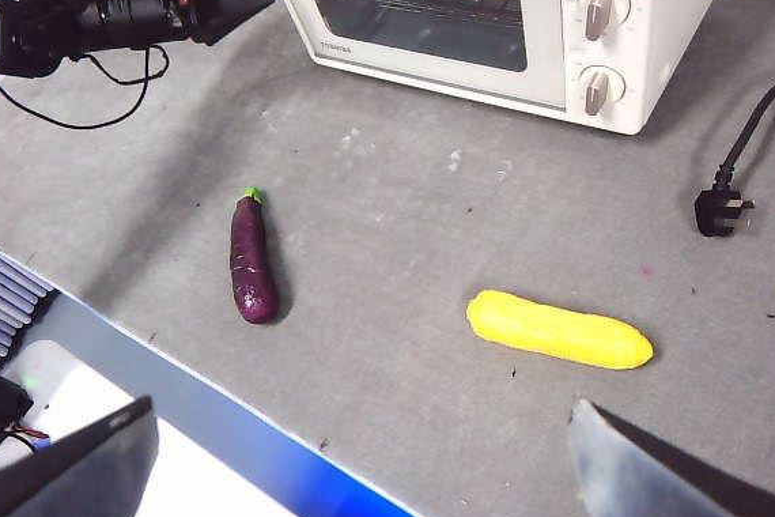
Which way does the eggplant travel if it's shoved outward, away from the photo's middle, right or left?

Left

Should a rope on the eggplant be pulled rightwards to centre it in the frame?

Yes

